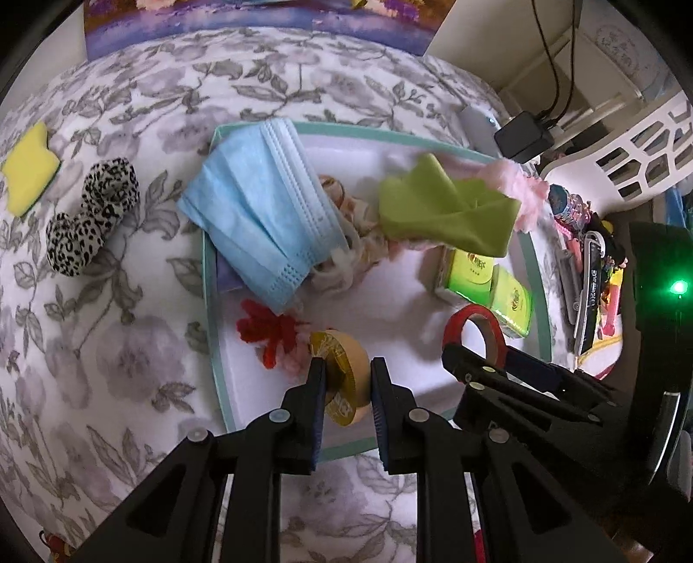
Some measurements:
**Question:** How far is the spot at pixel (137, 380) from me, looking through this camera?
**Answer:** 134 mm

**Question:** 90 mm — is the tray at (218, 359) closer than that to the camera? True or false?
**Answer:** false

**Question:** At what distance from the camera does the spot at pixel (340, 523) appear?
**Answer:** 154 mm

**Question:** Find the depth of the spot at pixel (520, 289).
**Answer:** 215 mm

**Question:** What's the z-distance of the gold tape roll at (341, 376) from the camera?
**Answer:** 110 mm

